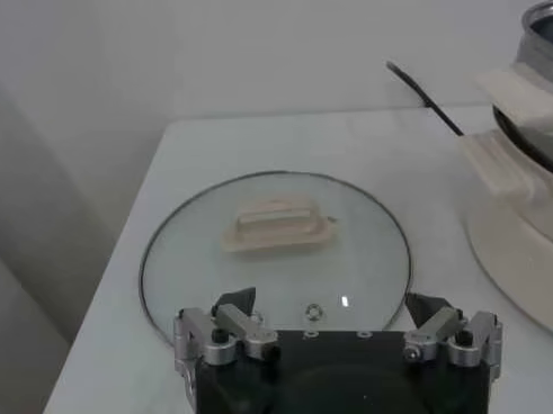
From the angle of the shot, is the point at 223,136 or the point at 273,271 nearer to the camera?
the point at 273,271

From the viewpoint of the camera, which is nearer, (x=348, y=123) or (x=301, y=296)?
(x=301, y=296)

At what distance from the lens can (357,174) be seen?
1.596ft

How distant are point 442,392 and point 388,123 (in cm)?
52.2

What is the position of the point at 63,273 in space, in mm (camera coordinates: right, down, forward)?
(-462, 146, 850)

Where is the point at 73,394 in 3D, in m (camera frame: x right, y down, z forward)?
(-0.159, 0.148, 0.305)

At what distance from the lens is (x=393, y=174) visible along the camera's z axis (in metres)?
0.482

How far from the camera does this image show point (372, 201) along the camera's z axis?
440mm

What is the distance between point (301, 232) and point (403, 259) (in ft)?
0.359

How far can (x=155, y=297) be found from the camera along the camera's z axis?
0.361 metres

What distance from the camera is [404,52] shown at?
1.860ft

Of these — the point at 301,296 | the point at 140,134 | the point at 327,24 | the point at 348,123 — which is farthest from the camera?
the point at 140,134

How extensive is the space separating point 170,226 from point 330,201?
0.616 feet

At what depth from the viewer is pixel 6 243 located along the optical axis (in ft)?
2.607

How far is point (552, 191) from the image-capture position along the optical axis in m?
0.249

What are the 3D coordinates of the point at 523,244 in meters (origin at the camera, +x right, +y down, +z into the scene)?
(0.208, 0.032, 0.292)

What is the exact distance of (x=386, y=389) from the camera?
12.2 cm

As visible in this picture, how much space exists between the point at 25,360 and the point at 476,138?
82.6cm

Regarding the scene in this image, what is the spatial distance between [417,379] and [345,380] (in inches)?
1.03

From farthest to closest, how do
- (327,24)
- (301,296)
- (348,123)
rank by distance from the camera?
(348,123)
(327,24)
(301,296)

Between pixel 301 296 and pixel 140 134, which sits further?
pixel 140 134

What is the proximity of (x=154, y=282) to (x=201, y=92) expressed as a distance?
34.5 centimetres

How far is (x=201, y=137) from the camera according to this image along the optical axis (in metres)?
0.586
